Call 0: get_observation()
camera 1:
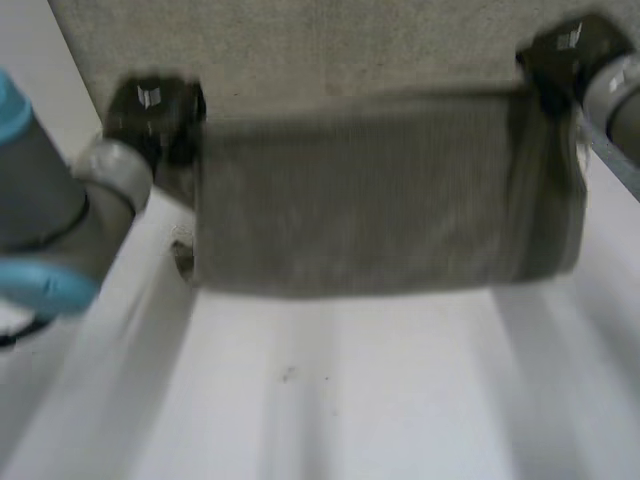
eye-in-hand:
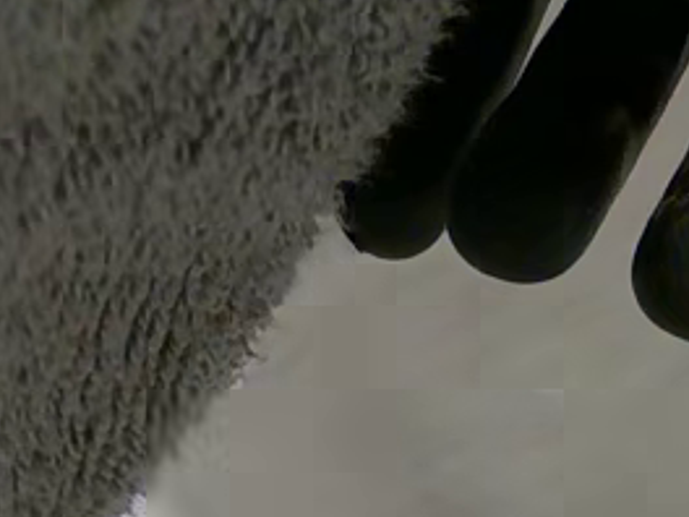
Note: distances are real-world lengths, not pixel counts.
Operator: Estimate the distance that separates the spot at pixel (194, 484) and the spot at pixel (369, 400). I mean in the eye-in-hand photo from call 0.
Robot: Around 0.127 meters, point to point.
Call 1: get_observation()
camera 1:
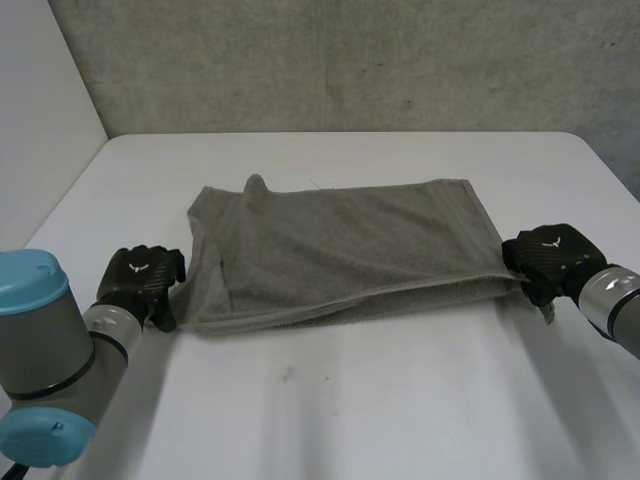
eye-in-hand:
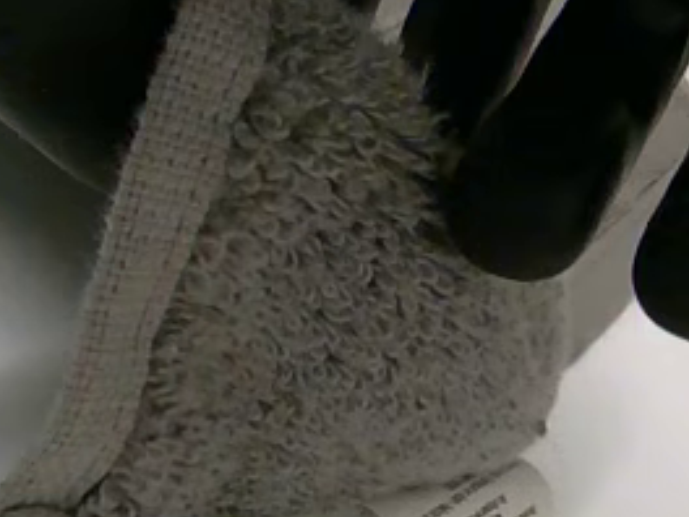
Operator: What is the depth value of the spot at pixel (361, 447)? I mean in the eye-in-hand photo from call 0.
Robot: 0.603 meters or so.
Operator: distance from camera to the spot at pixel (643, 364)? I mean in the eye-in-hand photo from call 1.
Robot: 0.277 meters.
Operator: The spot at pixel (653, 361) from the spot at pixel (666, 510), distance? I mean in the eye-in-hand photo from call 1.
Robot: Approximately 0.054 meters.
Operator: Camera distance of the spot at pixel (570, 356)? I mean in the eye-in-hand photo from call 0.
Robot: About 0.563 meters.
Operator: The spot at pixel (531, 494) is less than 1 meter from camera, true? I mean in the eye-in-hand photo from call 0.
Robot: yes
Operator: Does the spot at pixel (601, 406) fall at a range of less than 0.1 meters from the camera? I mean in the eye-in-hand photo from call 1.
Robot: no
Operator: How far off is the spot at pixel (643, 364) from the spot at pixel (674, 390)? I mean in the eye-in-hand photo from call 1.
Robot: Just about 0.011 meters.
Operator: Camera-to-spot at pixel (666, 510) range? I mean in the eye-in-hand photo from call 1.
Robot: It's about 0.238 meters away.
